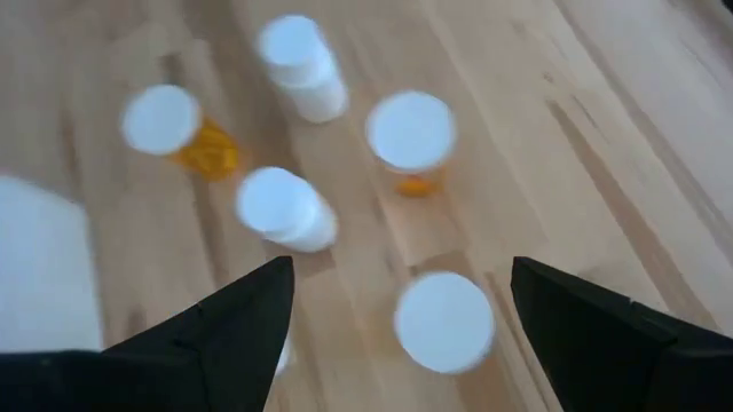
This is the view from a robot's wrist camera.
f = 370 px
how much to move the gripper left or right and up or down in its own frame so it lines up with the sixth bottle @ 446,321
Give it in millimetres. 24 millimetres to the right, then 54 millimetres down
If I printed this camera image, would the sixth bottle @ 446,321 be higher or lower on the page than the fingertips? lower
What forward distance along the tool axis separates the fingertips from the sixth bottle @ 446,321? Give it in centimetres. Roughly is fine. 5 centimetres
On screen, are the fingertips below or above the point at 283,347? above
